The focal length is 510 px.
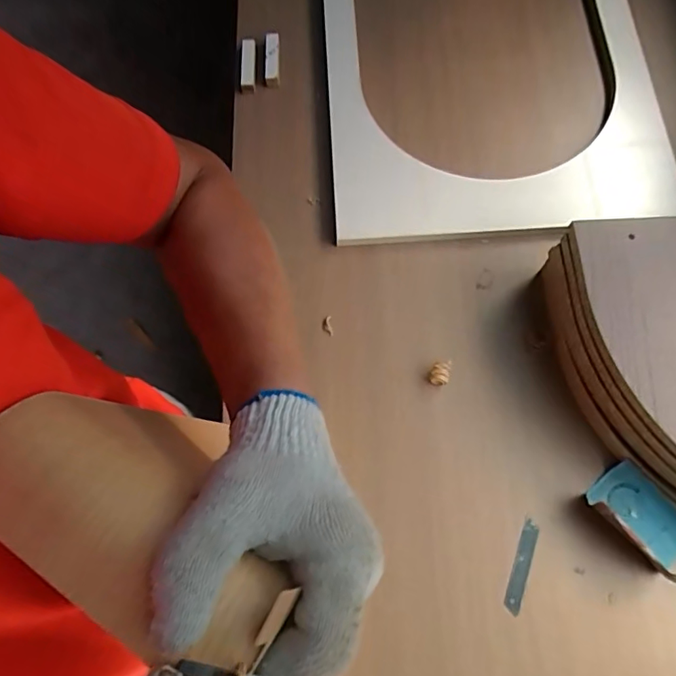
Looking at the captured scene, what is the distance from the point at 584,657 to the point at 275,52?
2.925ft

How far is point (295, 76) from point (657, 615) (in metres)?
0.917

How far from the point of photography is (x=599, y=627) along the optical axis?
560 millimetres

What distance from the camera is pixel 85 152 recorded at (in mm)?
282

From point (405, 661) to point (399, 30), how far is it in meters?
1.082

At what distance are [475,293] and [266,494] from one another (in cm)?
53.1

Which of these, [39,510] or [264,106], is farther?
[264,106]

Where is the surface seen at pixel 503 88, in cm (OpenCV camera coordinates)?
(32.5, -49.1, 101.0)

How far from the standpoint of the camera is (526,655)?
1.817 feet

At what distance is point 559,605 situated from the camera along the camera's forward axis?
570 mm

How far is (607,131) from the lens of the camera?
2.276 ft

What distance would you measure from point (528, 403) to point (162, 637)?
1.796 ft

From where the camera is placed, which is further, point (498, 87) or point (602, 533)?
point (498, 87)

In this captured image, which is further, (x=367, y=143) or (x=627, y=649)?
(x=367, y=143)

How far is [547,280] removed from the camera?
0.672 meters

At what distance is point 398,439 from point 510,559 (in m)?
0.185

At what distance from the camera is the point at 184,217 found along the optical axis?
348 mm

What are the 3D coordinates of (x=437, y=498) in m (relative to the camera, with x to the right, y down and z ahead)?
(0.122, 0.196, 0.626)

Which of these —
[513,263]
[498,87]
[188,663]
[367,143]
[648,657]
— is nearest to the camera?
[188,663]

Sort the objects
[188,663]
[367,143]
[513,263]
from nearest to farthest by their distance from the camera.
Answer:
[188,663] → [513,263] → [367,143]

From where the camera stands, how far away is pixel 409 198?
2.532ft

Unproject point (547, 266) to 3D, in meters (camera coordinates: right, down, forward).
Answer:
(0.273, -0.093, 0.668)

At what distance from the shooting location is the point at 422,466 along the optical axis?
0.642 metres
